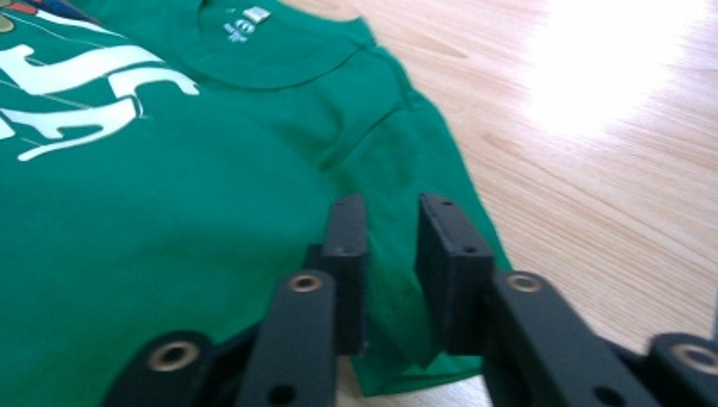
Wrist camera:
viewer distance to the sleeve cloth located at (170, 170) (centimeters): 20.1
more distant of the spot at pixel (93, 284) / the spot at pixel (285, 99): spot at pixel (285, 99)
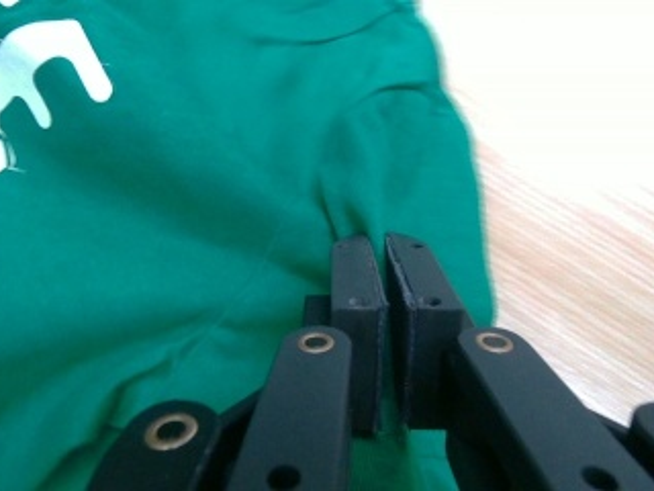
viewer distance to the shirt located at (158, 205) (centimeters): 14.8
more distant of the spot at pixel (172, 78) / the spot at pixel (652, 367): spot at pixel (172, 78)
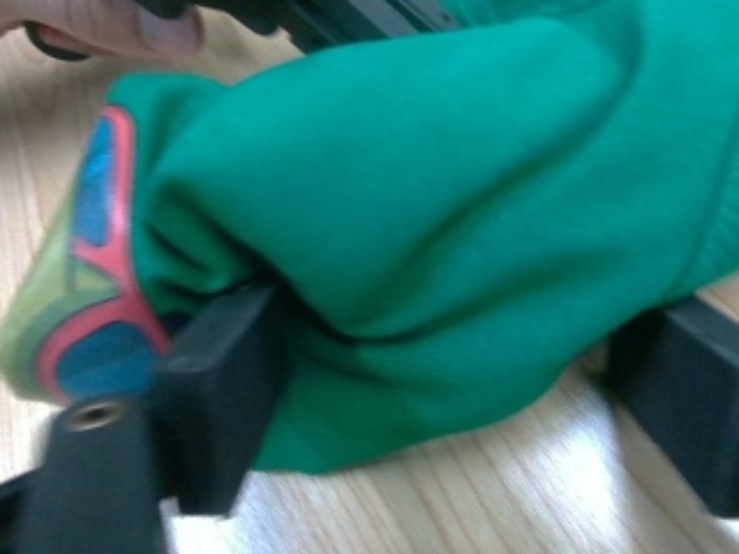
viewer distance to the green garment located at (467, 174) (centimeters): 7.2
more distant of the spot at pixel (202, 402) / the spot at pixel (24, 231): spot at pixel (24, 231)
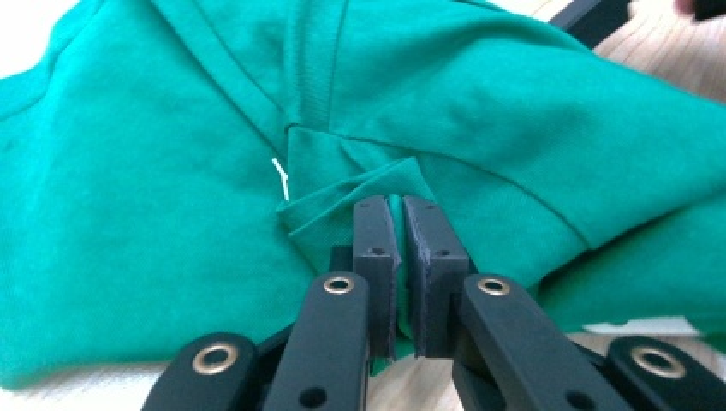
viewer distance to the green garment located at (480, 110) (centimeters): 12.6
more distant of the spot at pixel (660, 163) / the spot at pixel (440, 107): spot at pixel (440, 107)
